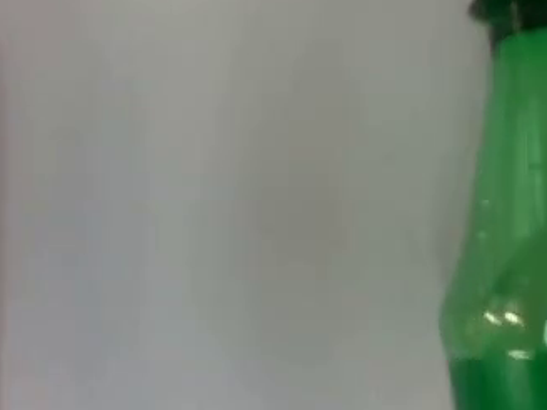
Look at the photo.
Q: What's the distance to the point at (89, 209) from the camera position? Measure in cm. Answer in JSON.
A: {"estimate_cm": 24.6}
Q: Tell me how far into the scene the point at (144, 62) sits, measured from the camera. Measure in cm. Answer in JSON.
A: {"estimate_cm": 24.9}
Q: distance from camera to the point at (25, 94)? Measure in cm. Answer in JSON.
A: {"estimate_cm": 25.4}
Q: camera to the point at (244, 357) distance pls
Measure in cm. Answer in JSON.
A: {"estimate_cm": 23.3}
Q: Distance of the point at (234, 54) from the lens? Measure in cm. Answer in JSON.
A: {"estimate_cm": 24.5}
